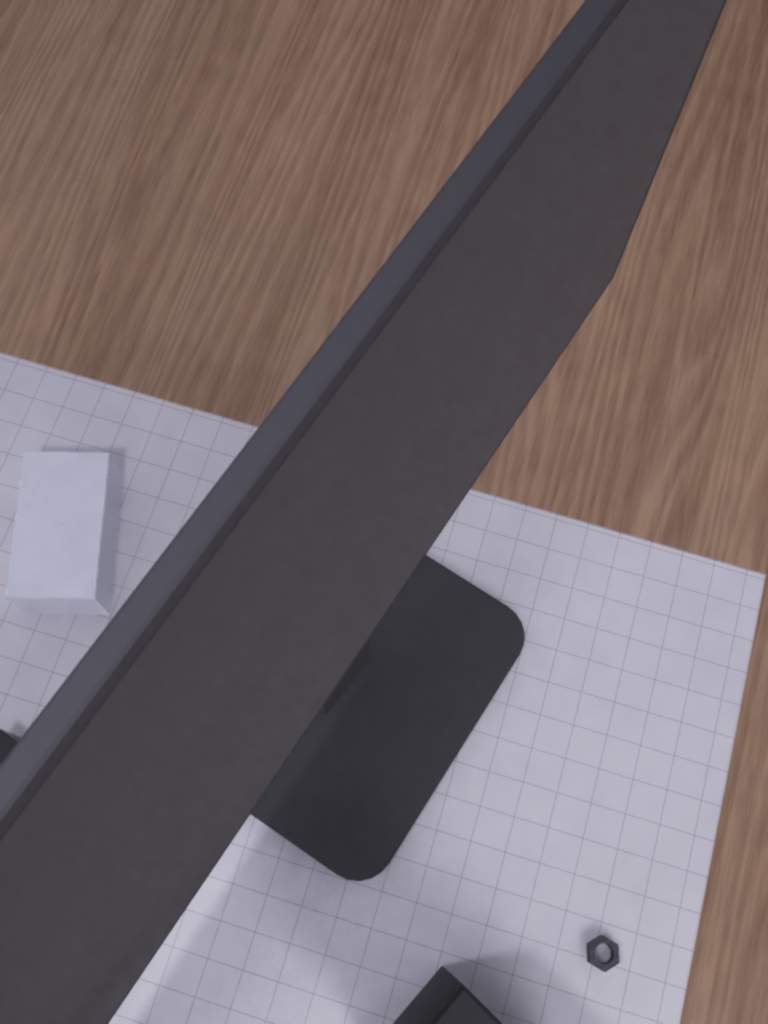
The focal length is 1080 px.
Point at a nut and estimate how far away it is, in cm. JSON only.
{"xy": [613, 951], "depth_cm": 70.4}
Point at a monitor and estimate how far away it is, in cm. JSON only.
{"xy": [336, 550], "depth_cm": 40.6}
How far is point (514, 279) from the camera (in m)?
0.420
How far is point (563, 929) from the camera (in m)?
0.717
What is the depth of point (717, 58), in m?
1.753
